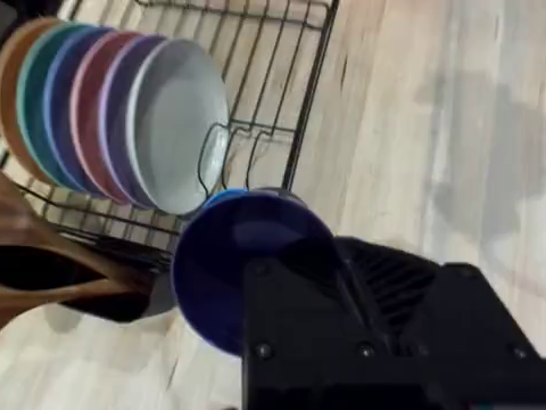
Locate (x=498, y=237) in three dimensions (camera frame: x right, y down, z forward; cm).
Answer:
(23.5, 3.4, 45.7)

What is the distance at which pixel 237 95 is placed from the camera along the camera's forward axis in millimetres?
510

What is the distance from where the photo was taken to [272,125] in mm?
497

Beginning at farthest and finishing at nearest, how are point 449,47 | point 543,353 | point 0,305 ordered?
point 449,47 → point 543,353 → point 0,305

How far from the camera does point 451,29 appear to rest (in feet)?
1.734

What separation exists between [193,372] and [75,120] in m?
0.274

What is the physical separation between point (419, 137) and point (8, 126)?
1.385 ft

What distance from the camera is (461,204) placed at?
468mm

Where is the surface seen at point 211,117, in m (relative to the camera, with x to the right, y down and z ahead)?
(-0.071, -0.099, 0.470)

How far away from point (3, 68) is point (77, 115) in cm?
7.5

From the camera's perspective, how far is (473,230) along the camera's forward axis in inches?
18.09

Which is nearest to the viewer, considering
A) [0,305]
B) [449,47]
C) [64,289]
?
[0,305]

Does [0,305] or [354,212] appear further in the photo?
[354,212]

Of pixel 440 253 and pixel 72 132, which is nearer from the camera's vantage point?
pixel 72 132

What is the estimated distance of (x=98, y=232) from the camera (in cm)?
46.3

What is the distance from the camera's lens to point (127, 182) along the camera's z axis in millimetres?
363

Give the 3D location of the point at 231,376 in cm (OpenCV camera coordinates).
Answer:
(-4.3, 17.6, 42.2)

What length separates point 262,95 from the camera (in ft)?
1.668

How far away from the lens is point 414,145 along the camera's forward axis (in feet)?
1.599

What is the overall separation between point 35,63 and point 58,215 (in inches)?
7.77

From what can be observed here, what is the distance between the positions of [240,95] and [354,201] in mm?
188

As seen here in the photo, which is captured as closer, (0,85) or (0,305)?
(0,305)

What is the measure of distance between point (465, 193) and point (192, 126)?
305 mm
